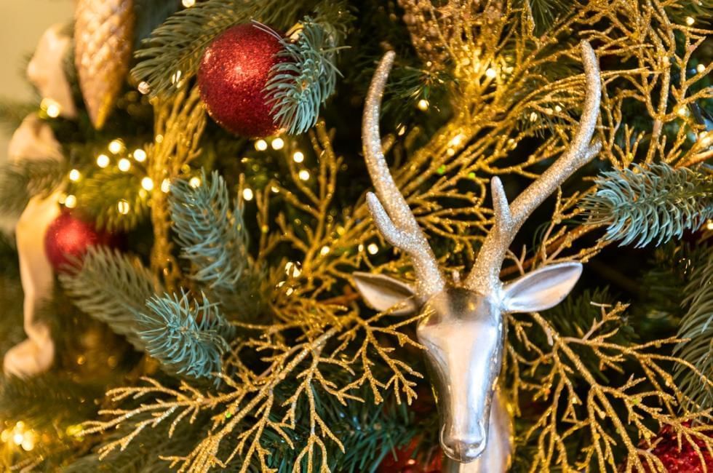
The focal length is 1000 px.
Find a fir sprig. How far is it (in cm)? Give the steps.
Location: (209, 231)
Endpoints: (188, 182), (228, 289)
Apparent span = sqrt((228 - 188)**2 + (289 - 182)**2) = 114 px
Real span ~ 8.7 cm
Depth = focal length * real span / apparent span = 1000 * 8.7 / 114 = 76.3 cm
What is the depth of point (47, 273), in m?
0.864
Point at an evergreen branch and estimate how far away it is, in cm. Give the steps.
Location: (304, 75)
Endpoints: (287, 130), (321, 24)
Apparent span = sqrt((321 - 287)**2 + (130 - 24)**2) = 111 px
Real span ~ 7.8 cm
Depth = focal length * real span / apparent span = 1000 * 7.8 / 111 = 70.3 cm
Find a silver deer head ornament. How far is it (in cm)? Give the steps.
Location: (482, 292)
Endpoints: (447, 455), (584, 41)
Apparent span = sqrt((584 - 447)**2 + (455 - 41)**2) = 436 px
Real span ~ 30.4 cm
Depth = focal length * real span / apparent span = 1000 * 30.4 / 436 = 69.7 cm
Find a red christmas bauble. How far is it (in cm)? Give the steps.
Location: (240, 80)
Endpoints: (240, 25), (240, 134)
Apparent span = 134 - 25 = 109 px
Real span ~ 7.6 cm
Depth = focal length * real span / apparent span = 1000 * 7.6 / 109 = 69.7 cm
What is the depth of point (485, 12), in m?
0.720
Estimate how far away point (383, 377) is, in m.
0.792
